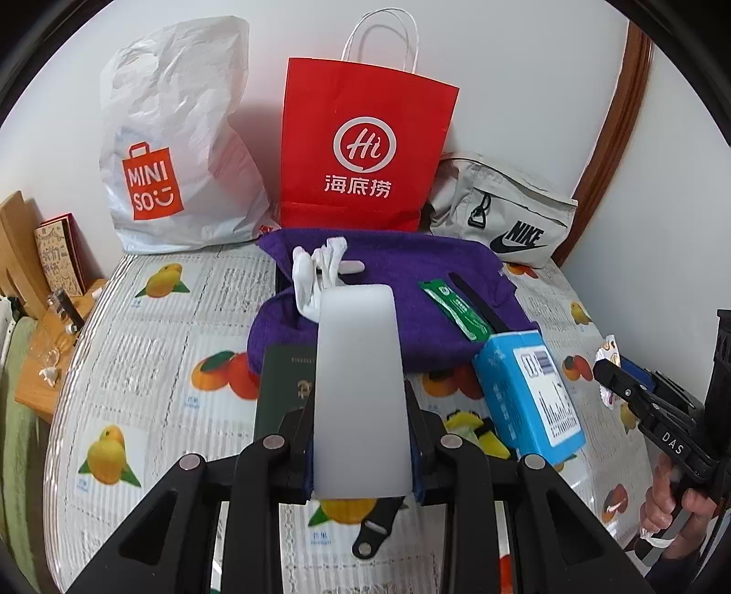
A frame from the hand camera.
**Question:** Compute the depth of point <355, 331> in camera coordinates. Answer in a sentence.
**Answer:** The camera sees point <355, 331> at a depth of 10.8 centimetres.

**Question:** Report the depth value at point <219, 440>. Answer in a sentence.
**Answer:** The distance from the camera to point <219, 440> is 21.3 centimetres.

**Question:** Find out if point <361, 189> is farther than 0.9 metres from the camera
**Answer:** No.

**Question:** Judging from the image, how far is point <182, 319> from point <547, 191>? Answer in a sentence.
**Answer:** The Euclidean distance from point <182, 319> to point <547, 191> measures 64.2 centimetres.

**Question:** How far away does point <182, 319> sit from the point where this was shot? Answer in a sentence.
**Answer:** From where the picture was taken, point <182, 319> is about 28.3 centimetres away.

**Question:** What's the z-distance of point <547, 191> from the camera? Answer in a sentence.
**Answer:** Point <547, 191> is at a depth of 42.1 centimetres.

